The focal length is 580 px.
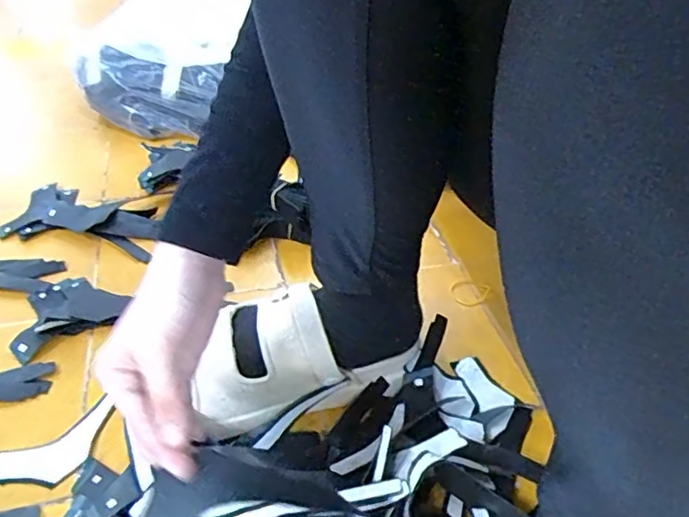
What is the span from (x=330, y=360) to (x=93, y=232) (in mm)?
360

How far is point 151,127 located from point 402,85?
0.652 meters

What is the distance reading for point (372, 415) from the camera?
20.55 inches

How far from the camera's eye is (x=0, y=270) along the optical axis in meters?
0.624

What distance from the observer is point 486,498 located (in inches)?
18.33

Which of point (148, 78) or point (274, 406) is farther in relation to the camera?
point (148, 78)

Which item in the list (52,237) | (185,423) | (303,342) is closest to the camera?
(185,423)

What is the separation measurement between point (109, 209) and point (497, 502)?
0.520 meters

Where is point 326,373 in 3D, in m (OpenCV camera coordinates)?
(-0.015, 0.092, 0.477)

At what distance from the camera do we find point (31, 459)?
46.8cm

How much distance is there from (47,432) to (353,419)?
258 millimetres

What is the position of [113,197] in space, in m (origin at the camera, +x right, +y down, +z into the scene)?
(-0.307, -0.082, 0.759)

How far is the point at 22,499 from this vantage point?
0.445m

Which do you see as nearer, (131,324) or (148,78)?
(131,324)

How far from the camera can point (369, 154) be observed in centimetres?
29.8

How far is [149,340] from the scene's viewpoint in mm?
335

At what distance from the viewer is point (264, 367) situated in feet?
1.541

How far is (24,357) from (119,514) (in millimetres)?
202

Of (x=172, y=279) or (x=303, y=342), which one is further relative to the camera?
(x=303, y=342)

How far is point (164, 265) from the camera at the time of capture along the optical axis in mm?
359

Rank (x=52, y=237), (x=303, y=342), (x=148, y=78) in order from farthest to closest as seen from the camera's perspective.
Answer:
1. (x=148, y=78)
2. (x=52, y=237)
3. (x=303, y=342)

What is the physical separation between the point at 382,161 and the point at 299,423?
0.286 m

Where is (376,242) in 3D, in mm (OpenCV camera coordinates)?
(21, -11, 377)
